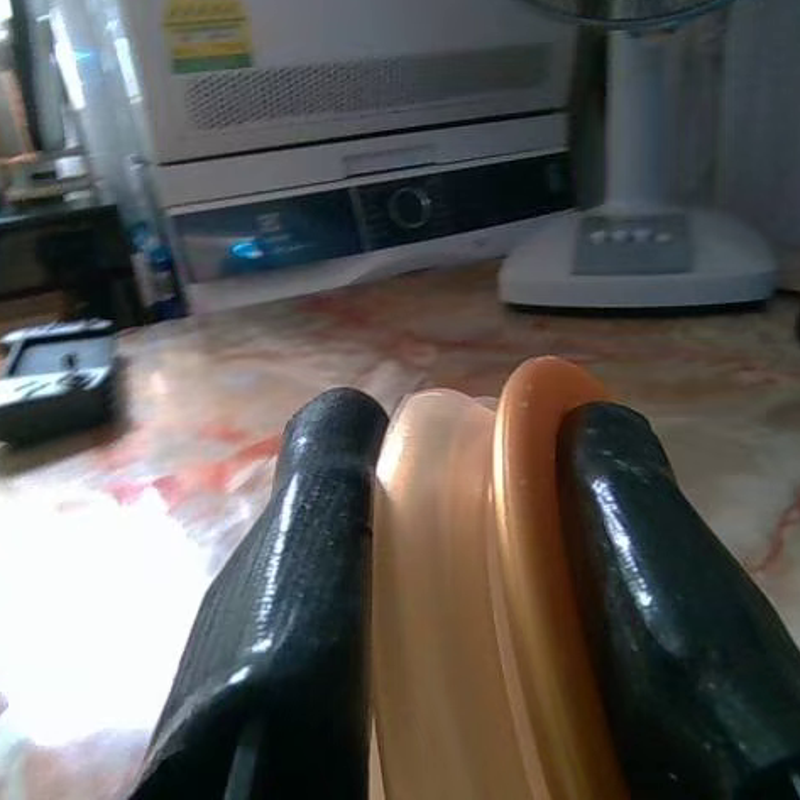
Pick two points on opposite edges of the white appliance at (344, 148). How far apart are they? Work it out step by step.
Actual size: about 63.1 cm
Edges: (90, 148), (565, 148)
Size in pixels = 565 - 90 = 475 px
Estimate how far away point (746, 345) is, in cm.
48.9
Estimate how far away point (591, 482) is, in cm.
7.7
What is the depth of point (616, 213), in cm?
65.8
